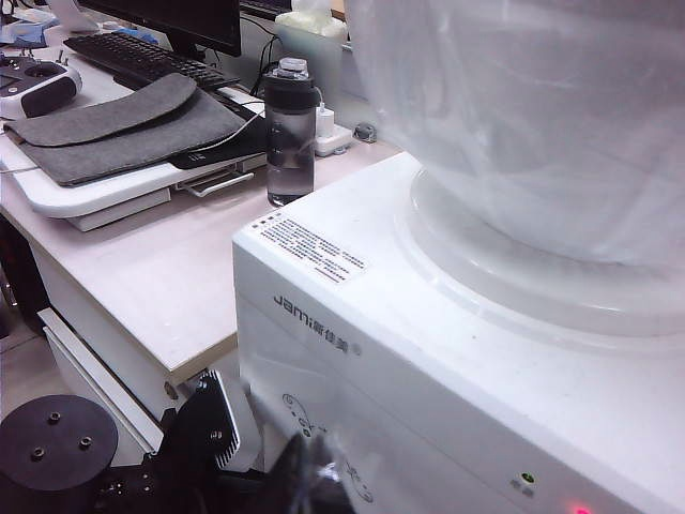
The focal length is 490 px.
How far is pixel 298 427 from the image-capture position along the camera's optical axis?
33.0 centimetres

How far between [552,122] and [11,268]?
140.3 cm

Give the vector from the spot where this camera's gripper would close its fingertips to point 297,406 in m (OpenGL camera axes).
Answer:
(-0.025, -0.062, -0.224)

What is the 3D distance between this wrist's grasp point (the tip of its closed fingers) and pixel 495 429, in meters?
0.139

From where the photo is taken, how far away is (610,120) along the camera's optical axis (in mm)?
162

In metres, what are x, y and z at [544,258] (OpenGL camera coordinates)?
(0.104, -0.002, -0.260)

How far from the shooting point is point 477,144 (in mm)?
203

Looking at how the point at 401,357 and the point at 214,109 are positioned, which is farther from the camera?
the point at 214,109

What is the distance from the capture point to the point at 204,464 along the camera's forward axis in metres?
0.327

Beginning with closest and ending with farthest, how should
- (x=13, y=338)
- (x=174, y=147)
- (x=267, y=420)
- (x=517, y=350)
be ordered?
(x=517, y=350)
(x=267, y=420)
(x=174, y=147)
(x=13, y=338)

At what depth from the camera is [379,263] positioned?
0.927 feet

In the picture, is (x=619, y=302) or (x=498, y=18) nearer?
(x=498, y=18)

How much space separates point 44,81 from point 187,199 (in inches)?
12.59

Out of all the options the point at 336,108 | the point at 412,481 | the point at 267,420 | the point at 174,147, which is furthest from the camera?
the point at 336,108

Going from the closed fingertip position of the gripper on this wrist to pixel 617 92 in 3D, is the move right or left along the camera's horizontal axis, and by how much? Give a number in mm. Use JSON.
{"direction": "right", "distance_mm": 94}

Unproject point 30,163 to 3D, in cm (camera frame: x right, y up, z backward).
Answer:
(-42.7, 12.4, -65.7)

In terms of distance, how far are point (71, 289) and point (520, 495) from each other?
23.35 inches

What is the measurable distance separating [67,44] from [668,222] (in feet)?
4.013

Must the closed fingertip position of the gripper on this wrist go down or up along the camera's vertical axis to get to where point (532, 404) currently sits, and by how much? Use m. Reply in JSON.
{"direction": "down", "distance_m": 0.027}

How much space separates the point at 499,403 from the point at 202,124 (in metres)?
0.668

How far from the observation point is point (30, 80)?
0.785m

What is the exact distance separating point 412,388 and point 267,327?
11.3cm

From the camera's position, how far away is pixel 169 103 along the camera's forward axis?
779 mm

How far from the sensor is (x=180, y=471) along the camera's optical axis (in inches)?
13.26

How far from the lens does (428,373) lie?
22.6 centimetres

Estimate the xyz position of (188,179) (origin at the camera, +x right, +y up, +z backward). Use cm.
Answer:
(-22.6, 10.8, -69.2)

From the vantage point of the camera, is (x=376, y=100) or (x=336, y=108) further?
(x=336, y=108)
